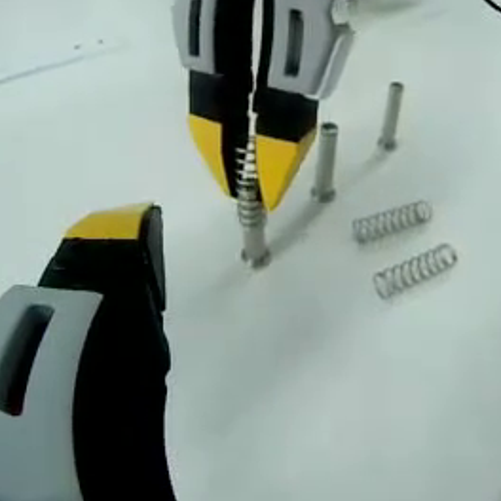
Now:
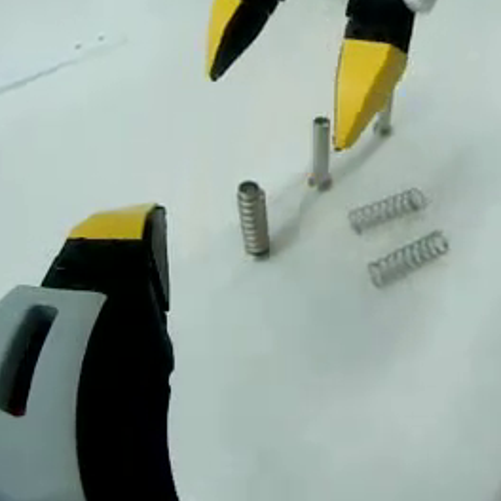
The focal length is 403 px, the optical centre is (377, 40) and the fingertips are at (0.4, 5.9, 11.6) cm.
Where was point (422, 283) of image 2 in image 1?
[426, 291]
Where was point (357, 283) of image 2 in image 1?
[362, 292]
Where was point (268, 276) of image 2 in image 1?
[268, 282]
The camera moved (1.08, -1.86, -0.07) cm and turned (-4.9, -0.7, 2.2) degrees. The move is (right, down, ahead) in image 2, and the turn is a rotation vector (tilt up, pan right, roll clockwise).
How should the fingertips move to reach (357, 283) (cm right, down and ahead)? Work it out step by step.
Same point in image 1: (362, 292)
Lens distortion: significant, but it mostly cancels in the depth
Corrected for the turn = (362, 292) rotated by (4.9, 0.7, -2.2) degrees = (376, 247)
Disparity in y = 247 − 283 = -36 px
Pixels from centre = 247 − 40 = 207 px
Depth = (focal length × move down − pixels from centre × move ahead) / disparity = (403 × (-1.86) − 207 × (-0.07)) / (-36) = (-749.58 − (-14.49)) / (-36) = -735.09 / (-36) = 20.4 cm
Right of the camera ≈ -1.1 cm
Down from the camera ≈ 14.2 cm
From the fingertips = (right, down, depth) − fingertips = (-1.1, 14.2, 20.4) − (0.4, 5.9, 11.6) = (-1.5, 8.3, 8.8) cm
Between the fingers? no
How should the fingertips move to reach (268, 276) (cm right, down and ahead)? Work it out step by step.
Same point in image 1: (268, 282)
Lens distortion: significant, but it mostly cancels in the depth
Corrected for the turn = (268, 282) rotated by (4.9, 0.7, -2.2) degrees = (286, 240)
Disparity in y = 240 − 276 = -36 px
Pixels from centre = 240 − 40 = 200 px
Depth = (focal length × move down − pixels from centre × move ahead) / disparity = (403 × (-1.86) − 200 × (-0.07)) / (-36) = (-749.58 − (-14)) / (-36) = -735.58 / (-36) = 20.4 cm
Right of the camera ≈ -6.5 cm
Down from the camera ≈ 14.0 cm
From the fingertips = (right, down, depth) − fingertips = (-6.5, 14.0, 20.4) − (0.4, 5.9, 11.6) = (-6.9, 8.1, 8.8) cm
Between the fingers? no
